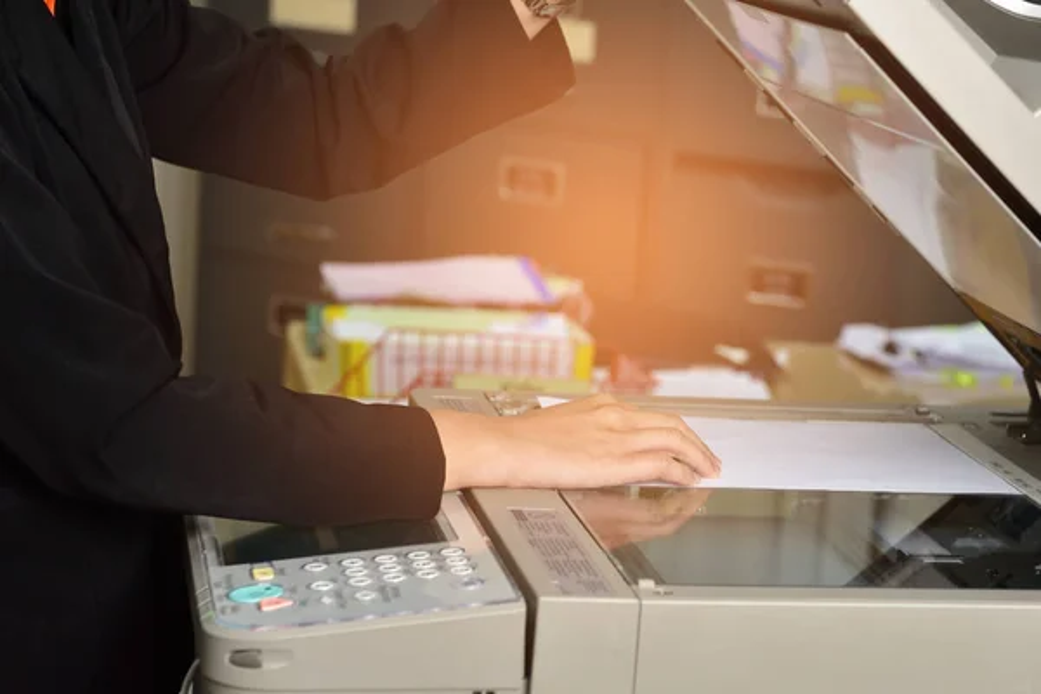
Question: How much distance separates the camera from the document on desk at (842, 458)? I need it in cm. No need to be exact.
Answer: 141 cm.

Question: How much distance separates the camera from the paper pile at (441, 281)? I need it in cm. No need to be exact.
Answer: 234 cm.

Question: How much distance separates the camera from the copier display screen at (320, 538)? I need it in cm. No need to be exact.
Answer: 123 cm.

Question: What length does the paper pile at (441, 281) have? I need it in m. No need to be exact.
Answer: 0.24 m.

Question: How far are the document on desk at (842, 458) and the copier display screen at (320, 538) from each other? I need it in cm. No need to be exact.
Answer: 37 cm.

